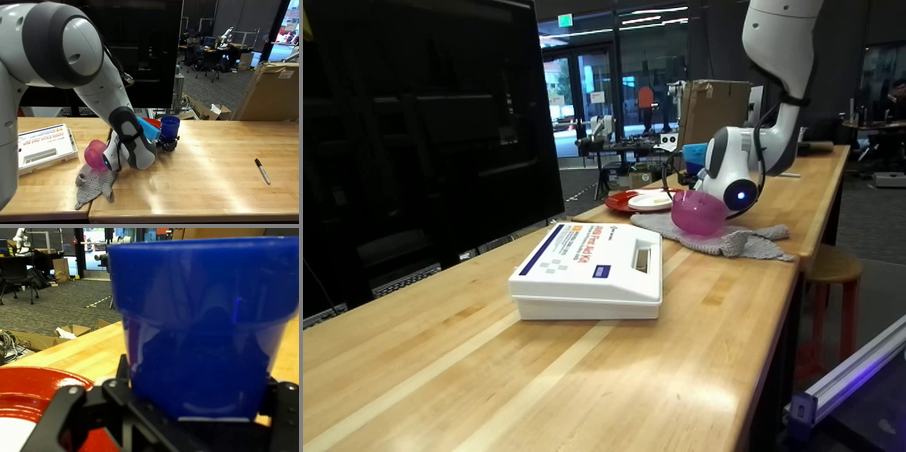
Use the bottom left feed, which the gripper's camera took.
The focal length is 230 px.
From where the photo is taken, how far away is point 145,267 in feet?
0.254

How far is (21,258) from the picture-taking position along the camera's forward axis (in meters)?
4.328

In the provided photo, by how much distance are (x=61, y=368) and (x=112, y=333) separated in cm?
14.0

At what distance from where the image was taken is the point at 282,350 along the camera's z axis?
1.240 feet

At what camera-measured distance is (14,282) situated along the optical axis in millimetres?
4267

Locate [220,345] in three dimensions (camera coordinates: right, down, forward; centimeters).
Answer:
(2.6, 0.2, 8.5)

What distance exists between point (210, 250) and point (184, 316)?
0.074 ft

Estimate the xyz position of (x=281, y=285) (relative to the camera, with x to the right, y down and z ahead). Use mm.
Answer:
(43, -18, 76)

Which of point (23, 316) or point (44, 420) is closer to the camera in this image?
point (44, 420)

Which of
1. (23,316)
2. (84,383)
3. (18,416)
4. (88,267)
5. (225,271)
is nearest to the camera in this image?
(225,271)

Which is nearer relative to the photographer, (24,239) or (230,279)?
(230,279)

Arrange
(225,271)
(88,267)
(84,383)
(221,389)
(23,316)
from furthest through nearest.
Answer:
(88,267)
(23,316)
(84,383)
(221,389)
(225,271)

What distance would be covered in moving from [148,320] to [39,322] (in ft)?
11.847

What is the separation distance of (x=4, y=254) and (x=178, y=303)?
5.660 metres

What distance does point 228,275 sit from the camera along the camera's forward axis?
7.1 cm

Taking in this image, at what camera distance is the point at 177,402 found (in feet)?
0.335

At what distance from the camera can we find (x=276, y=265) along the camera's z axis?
0.072 m

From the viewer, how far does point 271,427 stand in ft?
0.273

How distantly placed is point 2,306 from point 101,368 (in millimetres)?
4665

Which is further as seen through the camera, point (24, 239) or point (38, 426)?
point (24, 239)

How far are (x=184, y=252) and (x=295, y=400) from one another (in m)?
0.085

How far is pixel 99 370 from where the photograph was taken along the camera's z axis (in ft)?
0.964

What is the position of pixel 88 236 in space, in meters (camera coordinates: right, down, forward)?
(-1.696, -2.855, 6.253)
